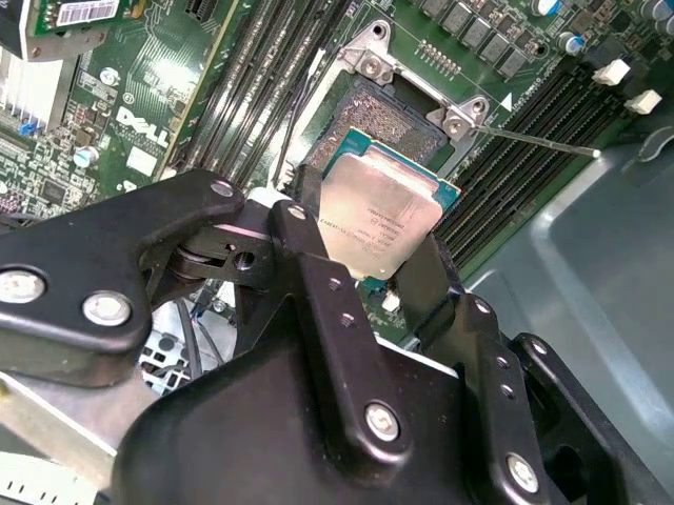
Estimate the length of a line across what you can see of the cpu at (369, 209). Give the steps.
Real size ≈ 4.3 cm
Endpoints: (321, 181), (421, 241)
Size in the image = √((421 − 321)² + (241 − 181)²) = 117 px
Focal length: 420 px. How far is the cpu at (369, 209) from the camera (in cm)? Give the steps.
Depth = focal length × real size ÷ size in the image = 420 × 4.3 ÷ 117 = 15.4 cm
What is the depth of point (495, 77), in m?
0.183
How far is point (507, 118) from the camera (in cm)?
19.2
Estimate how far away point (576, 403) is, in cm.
9.7
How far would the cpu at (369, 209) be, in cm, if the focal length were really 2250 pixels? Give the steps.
Depth = focal length × real size ÷ size in the image = 2250 × 4.3 ÷ 117 = 82.7 cm
